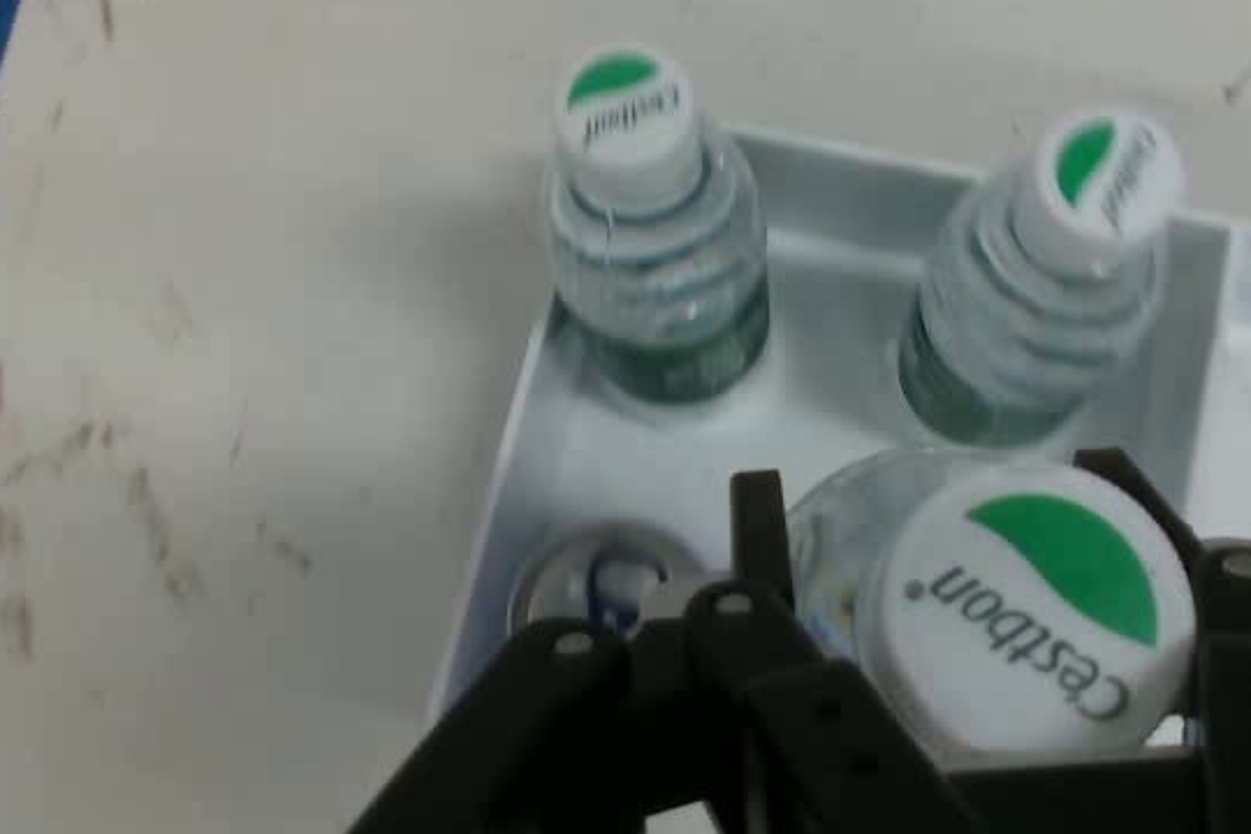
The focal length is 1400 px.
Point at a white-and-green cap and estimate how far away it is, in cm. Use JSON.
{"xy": [1027, 608], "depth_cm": 14.8}
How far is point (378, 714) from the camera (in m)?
0.459
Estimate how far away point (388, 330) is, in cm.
49.4
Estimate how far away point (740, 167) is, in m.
0.349
